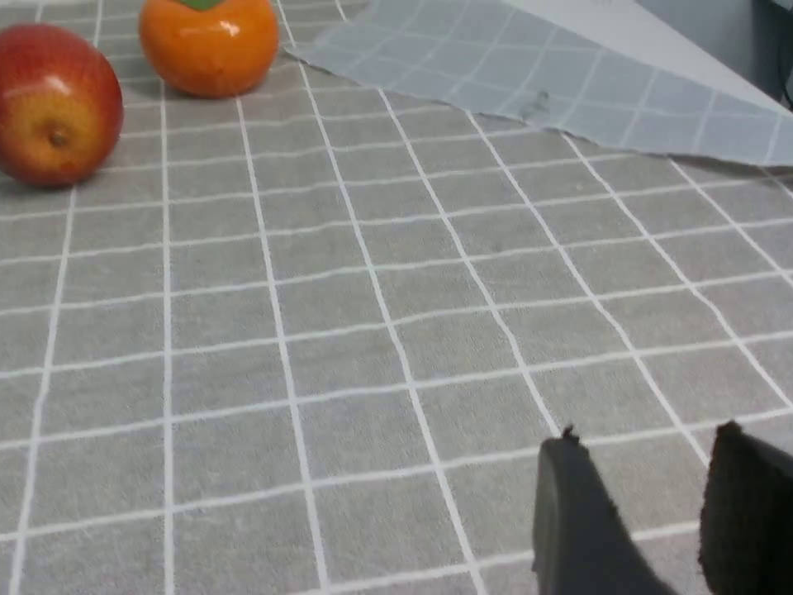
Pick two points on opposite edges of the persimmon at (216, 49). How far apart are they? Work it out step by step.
Actual size ≈ 8.4 cm
Edges: (142, 49), (277, 49)
Apparent size = 277 − 142 = 135 px
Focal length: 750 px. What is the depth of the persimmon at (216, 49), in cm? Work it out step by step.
Distance from the camera = focal length × actual size / apparent size = 750 × 8.4 / 135 = 46.7 cm
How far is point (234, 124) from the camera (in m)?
0.470
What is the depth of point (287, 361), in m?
0.312
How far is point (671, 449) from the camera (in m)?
0.276
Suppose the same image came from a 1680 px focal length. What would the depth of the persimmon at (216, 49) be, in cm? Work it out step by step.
Distance from the camera = focal length × actual size / apparent size = 1680 × 8.4 / 135 = 104.5 cm
